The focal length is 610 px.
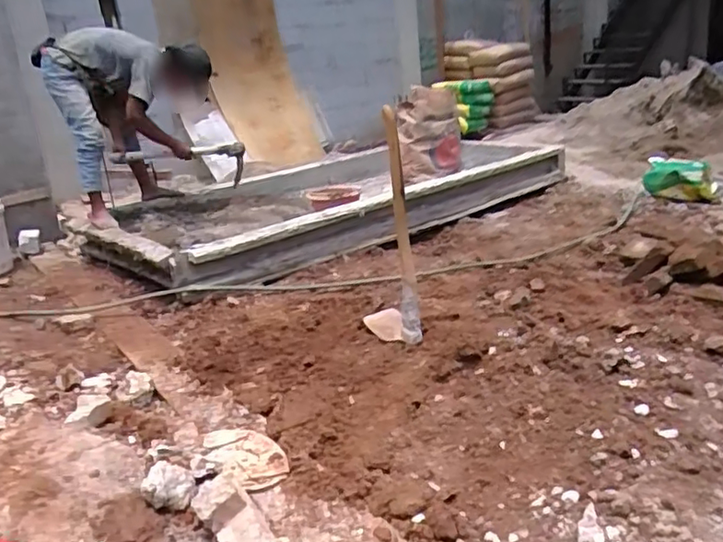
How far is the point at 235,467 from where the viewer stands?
1350 mm

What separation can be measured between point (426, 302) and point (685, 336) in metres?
0.81

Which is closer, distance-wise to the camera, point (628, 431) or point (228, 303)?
point (628, 431)

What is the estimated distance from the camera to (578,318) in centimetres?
189.6

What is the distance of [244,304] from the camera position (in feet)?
7.47

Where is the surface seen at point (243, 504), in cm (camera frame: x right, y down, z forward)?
(-22.4, 44.3, 116.8)

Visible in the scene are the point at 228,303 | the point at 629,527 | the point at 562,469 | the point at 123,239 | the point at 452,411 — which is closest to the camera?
the point at 629,527

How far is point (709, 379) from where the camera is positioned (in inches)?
58.89

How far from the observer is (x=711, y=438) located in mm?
1327

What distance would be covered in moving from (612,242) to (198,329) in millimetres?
1810

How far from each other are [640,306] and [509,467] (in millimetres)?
922

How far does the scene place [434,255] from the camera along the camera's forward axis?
288.7cm

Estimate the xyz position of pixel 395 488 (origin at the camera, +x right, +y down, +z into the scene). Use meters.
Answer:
(0.068, 0.444, 1.277)

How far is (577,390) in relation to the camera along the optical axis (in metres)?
1.50

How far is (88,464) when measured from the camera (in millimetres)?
1225

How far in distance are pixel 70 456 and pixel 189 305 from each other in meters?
1.02

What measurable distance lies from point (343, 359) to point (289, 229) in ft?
2.96

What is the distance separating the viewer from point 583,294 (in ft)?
7.17

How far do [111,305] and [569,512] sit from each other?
5.796 feet

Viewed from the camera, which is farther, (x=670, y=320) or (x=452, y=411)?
(x=670, y=320)

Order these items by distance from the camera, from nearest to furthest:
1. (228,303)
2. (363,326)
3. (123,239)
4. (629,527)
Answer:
(629,527), (363,326), (228,303), (123,239)

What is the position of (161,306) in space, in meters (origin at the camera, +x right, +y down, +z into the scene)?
(-0.754, 0.136, 2.280)

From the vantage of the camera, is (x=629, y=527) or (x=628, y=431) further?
(x=628, y=431)
